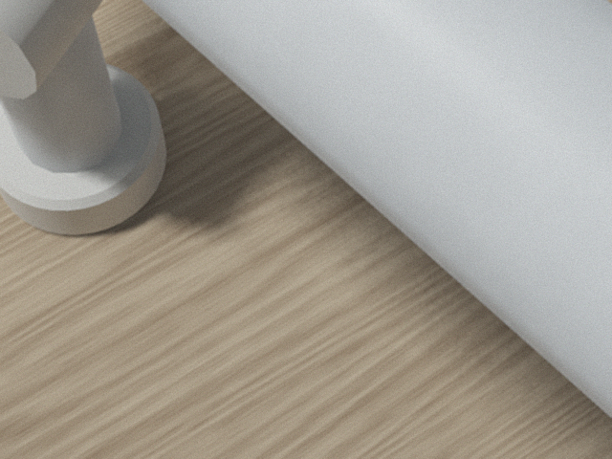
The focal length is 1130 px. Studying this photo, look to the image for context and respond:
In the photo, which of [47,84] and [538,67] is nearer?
[538,67]

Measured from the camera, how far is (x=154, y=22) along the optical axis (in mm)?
670

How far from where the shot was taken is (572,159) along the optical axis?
6.87 inches

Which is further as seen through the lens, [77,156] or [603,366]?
[77,156]

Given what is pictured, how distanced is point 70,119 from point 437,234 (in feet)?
1.244

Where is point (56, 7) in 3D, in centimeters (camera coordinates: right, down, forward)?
(-10.2, -9.1, 46.3)

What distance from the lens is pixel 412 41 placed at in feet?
0.601

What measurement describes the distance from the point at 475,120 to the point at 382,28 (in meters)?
0.022

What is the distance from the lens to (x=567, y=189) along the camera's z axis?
0.572ft

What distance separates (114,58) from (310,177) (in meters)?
0.140

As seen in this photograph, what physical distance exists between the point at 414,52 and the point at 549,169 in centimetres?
2.9

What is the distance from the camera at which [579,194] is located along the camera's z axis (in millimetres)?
174

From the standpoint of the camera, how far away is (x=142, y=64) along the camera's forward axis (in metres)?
0.656

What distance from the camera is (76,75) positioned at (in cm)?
51.9

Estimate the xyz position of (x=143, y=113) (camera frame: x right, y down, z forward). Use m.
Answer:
(-0.086, -0.062, 0.599)

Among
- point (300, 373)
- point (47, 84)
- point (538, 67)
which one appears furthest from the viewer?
point (300, 373)

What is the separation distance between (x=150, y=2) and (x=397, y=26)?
0.197 feet

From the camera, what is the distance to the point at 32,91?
0.479m

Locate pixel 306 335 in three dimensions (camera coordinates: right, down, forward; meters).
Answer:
(0.000, 0.054, 0.577)

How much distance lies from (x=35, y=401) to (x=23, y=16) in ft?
0.673

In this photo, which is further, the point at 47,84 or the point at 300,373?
the point at 300,373

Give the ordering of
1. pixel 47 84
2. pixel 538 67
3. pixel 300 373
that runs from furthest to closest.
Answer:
1. pixel 300 373
2. pixel 47 84
3. pixel 538 67

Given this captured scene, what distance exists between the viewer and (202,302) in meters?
0.586
